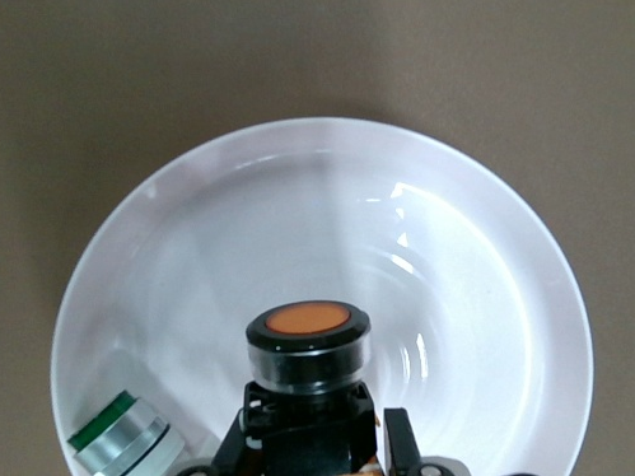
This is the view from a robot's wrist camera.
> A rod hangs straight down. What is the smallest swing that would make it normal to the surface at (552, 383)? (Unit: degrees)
31
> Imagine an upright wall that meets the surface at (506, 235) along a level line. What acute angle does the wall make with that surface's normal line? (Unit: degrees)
31
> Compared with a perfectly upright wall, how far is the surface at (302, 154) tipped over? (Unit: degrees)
58
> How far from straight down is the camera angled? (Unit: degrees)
8
